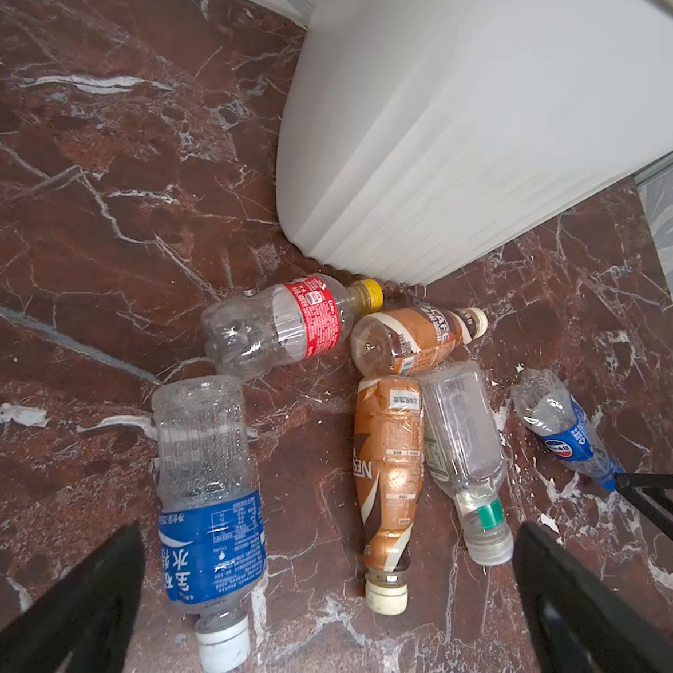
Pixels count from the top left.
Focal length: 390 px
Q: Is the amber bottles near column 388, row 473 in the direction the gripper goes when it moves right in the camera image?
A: Yes
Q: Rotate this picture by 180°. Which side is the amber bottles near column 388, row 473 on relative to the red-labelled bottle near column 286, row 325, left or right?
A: Left
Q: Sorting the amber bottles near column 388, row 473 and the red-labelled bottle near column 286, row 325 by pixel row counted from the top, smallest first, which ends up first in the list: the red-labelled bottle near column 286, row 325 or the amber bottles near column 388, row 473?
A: The red-labelled bottle
